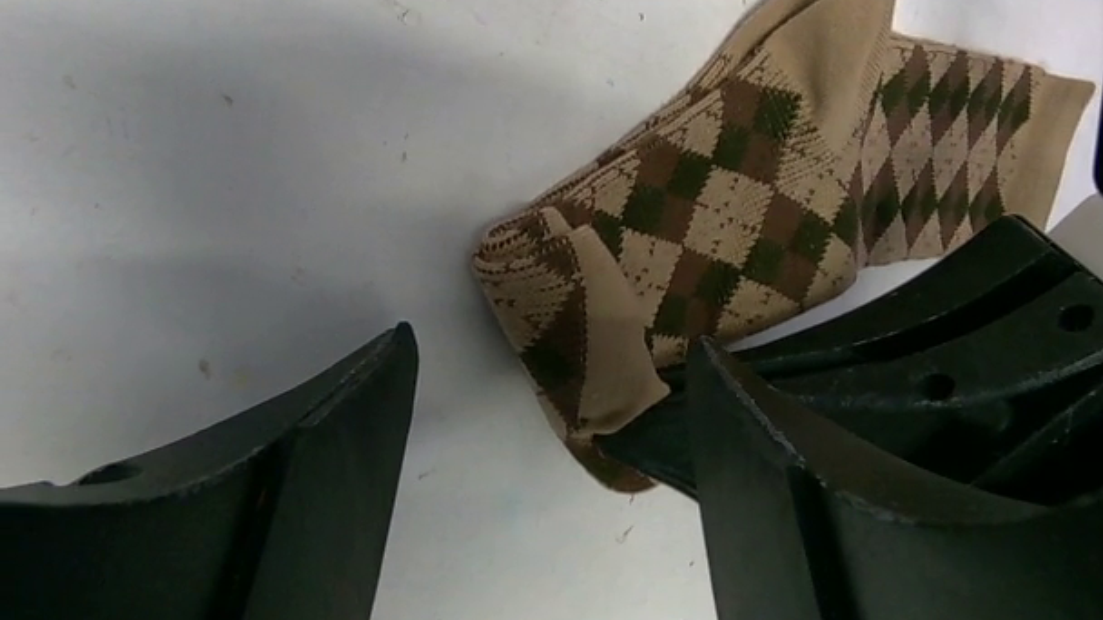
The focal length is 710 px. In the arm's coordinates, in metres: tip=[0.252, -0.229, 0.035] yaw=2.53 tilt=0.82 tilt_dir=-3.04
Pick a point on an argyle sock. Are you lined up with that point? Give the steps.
Argyle sock: at (837, 145)
Spot straight below the gripper: (504, 318)
Error right in the picture: about 0.107 m
Error up in the picture: about 0.027 m
Picture right, in the arm's axes = (cos(yaw), sin(yaw)) = (cos(2.53), sin(2.53)) = (-0.819, 0.574)
Picture up, in the arm's axes = (-sin(yaw), cos(yaw)) = (-0.574, -0.819)
Move = error right * picture right + error up * picture up = 0.107 * (-0.819, 0.574) + 0.027 * (-0.574, -0.819) = (-0.103, 0.039) m
New position = tip + move = (0.252, -0.229) + (-0.103, 0.039) = (0.149, -0.190) m
Distance to move = sqrt((-0.103)^2 + 0.039^2) = 0.110 m
Lined up (within 0.02 m)? 0.110 >= 0.02, so no
